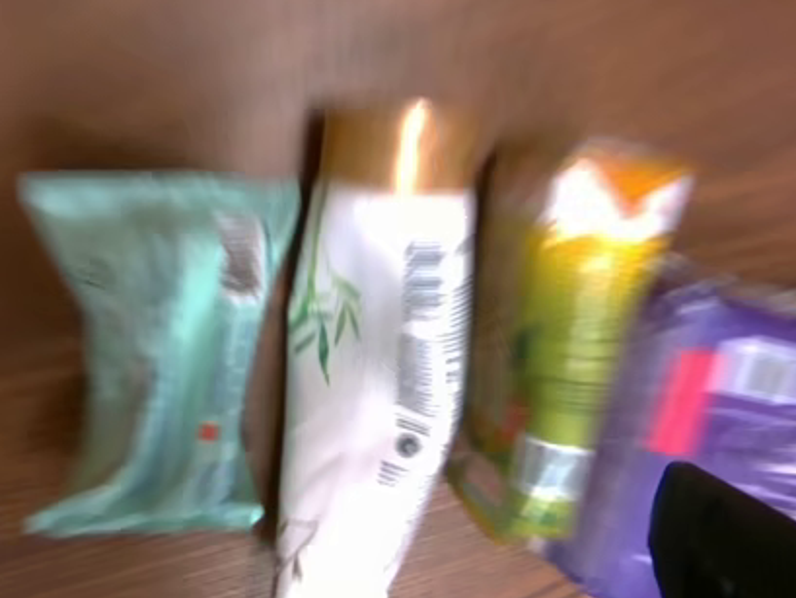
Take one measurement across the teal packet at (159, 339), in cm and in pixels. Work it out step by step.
Physical size ~ 12.1 cm
Endpoints: (159, 172), (159, 530)
Size in pixels = 530 - 172 = 358 px
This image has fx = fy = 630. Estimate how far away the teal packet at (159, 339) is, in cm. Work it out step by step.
Depth = focal length * physical size / size in pixels = 630 * 12.1 / 358 = 21.3 cm
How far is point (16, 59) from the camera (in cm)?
20.2
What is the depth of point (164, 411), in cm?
20.2
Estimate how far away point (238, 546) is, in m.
0.258
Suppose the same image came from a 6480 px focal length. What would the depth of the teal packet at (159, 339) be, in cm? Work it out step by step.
Depth = focal length * physical size / size in pixels = 6480 * 12.1 / 358 = 219.0 cm
